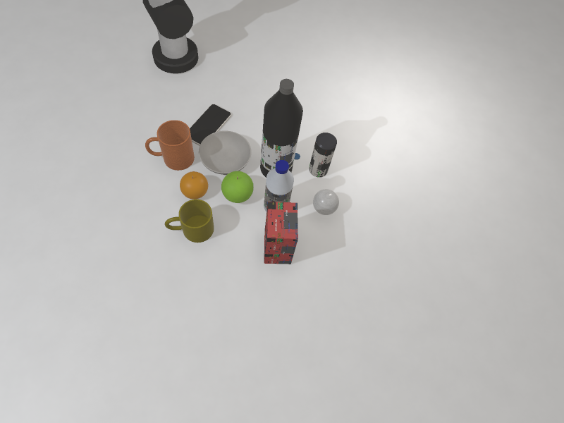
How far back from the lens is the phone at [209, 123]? 120.0 centimeters
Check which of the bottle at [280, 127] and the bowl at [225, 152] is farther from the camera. the bowl
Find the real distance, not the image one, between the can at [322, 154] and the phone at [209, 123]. 35.5 centimeters
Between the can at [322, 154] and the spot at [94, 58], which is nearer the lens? the can at [322, 154]
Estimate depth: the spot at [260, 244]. 104.7 centimeters
